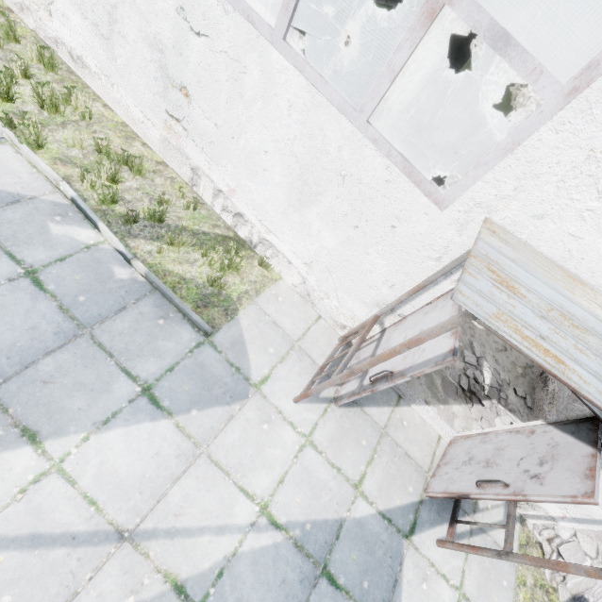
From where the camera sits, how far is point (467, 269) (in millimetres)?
2369

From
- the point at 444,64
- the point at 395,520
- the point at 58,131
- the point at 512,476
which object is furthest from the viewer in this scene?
the point at 444,64

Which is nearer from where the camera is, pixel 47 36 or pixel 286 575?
pixel 286 575

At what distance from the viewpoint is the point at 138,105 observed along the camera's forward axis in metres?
5.06

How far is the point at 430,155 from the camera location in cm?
894

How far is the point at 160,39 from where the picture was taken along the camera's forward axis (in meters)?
4.13

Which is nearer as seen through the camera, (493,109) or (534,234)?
(534,234)

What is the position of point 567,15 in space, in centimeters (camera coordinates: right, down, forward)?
(1176, -1259, 1332)

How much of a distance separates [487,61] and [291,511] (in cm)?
1149

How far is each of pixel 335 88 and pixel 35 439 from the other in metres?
4.82

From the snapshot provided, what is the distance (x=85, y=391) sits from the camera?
3368 millimetres

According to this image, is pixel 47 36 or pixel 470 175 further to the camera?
pixel 47 36

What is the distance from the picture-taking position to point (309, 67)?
333cm

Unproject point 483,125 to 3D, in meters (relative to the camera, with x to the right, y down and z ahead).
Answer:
(5.47, -5.27, 9.05)

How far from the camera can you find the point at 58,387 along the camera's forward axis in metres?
3.27

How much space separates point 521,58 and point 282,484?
194 inches

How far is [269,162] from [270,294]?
2.04 m

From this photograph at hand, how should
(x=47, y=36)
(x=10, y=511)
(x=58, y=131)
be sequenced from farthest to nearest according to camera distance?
(x=47, y=36) → (x=58, y=131) → (x=10, y=511)

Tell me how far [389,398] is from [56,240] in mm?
5518

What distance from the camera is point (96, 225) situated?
424 cm

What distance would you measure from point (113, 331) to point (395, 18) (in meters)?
10.6

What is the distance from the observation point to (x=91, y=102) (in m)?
5.15

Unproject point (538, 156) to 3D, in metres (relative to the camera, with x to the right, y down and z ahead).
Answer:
(2.09, -1.27, 2.66)
